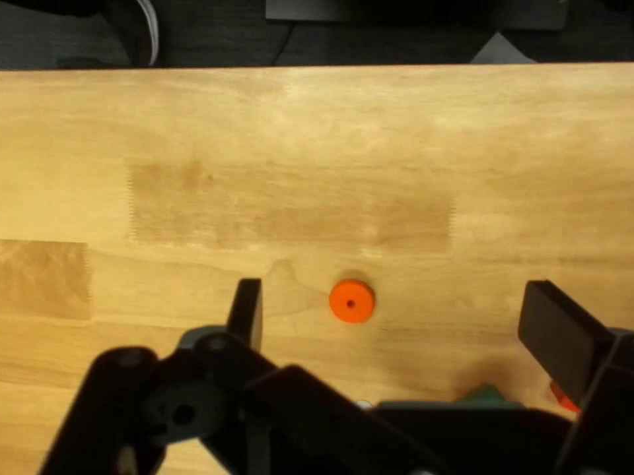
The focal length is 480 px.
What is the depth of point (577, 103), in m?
0.344
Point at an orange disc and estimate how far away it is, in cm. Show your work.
Location: (353, 295)
Edge pixels: (329, 301), (374, 301)
Size in the image = 374 - 329 = 45 px
True size ≈ 3.7 cm
Distance = focal length · true size / size in the image = 480 · 3.7 / 45 = 39.5 cm
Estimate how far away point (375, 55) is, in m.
1.098
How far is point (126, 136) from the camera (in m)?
0.417
